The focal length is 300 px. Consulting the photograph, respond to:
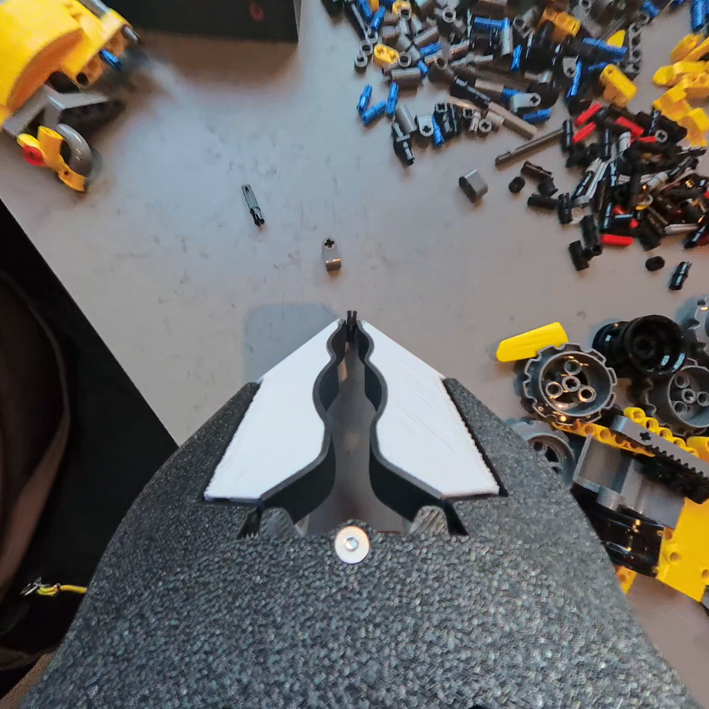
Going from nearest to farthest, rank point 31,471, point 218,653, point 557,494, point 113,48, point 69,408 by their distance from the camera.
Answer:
1. point 218,653
2. point 557,494
3. point 113,48
4. point 31,471
5. point 69,408

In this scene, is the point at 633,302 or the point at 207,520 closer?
the point at 207,520

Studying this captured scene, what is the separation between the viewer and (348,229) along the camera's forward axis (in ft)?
0.53

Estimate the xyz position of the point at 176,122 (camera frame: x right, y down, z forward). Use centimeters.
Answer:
(-9.6, -12.5, 16.1)

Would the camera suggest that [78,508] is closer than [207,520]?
No

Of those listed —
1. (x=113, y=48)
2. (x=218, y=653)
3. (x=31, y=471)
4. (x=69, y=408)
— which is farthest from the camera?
(x=69, y=408)

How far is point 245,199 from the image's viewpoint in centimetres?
15.9

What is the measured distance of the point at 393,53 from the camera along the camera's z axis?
6.59 inches

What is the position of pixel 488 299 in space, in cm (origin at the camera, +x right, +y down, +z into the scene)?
(7.2, -3.0, 16.1)

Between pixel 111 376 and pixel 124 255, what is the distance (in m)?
0.13

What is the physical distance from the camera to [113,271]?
152mm

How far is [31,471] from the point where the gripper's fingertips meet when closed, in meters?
0.24

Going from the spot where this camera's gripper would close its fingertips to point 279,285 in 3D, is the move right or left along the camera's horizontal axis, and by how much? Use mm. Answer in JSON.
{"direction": "left", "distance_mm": 39}

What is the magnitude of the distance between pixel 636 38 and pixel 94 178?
31.3 centimetres

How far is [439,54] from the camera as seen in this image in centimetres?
16.5

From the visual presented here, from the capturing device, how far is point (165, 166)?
15.8 cm

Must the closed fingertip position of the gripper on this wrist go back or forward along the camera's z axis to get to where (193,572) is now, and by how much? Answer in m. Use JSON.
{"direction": "back", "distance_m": 0.105}

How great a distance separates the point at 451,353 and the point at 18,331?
11.97 inches

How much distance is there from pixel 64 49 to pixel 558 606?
262 millimetres

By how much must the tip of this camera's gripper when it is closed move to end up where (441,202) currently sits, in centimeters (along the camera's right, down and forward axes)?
(4.9, -7.0, 1.2)

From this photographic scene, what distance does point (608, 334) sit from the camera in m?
0.15

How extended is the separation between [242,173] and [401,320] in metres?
0.12

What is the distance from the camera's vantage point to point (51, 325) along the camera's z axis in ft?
0.80

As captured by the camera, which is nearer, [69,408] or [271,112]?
[271,112]

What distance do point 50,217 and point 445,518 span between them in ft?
0.73

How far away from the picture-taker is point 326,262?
0.505 feet

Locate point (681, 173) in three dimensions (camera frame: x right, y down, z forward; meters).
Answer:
(0.175, -0.097, 0.159)
